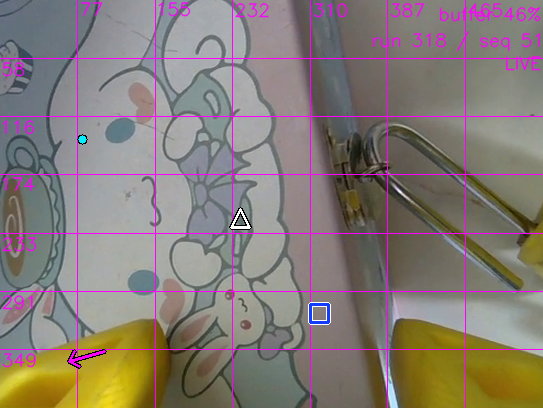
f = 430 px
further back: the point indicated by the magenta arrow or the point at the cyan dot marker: The point at the cyan dot marker.
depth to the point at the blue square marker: 3.3 inches.
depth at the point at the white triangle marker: 3.5 inches.
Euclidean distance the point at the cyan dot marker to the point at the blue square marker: 2.7 inches.
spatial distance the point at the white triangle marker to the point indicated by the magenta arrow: 1.5 inches.
